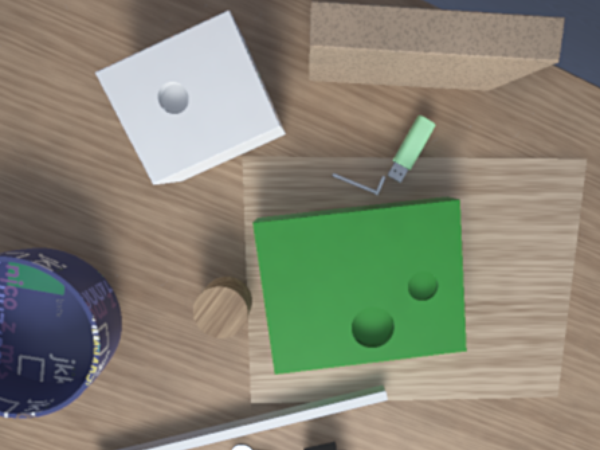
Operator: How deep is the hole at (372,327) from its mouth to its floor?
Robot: around 10mm
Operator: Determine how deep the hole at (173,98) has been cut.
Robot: around 8mm
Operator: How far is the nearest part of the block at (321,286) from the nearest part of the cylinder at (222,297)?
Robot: around 13mm
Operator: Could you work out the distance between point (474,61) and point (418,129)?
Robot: around 91mm
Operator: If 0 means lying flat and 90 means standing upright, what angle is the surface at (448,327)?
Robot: around 0°
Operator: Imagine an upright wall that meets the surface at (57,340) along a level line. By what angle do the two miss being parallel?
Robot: around 90°
